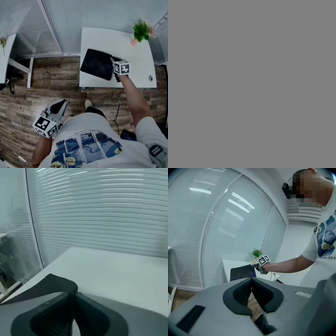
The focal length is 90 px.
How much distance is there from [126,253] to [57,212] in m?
0.47

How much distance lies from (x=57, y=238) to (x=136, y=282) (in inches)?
20.47

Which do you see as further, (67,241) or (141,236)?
(67,241)

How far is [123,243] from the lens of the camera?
465mm

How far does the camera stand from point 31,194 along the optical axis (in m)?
0.54

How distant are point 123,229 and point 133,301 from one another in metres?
0.33

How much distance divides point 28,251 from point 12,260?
1.578 feet

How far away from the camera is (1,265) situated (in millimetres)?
1379

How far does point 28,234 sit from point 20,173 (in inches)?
20.13

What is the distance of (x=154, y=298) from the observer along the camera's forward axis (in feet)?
0.74

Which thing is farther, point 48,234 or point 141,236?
point 48,234

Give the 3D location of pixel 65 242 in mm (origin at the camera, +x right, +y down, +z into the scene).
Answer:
(-120, -63, 603)

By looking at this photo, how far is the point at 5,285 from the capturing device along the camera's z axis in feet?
3.80

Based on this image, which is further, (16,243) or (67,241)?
(16,243)

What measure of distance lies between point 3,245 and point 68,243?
3.529ft

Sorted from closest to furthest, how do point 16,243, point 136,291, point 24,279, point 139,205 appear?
point 136,291 < point 139,205 < point 16,243 < point 24,279

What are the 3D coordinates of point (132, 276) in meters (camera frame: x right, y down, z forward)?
(0.174, 0.090, 0.315)

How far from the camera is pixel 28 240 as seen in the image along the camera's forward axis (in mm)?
737

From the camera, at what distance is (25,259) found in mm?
886

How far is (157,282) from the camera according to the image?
10.86 inches

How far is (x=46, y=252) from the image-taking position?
0.72 metres

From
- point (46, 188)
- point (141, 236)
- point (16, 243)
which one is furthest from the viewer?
point (16, 243)

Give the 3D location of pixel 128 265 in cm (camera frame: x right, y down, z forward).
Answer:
(18.8, 5.6, 37.7)
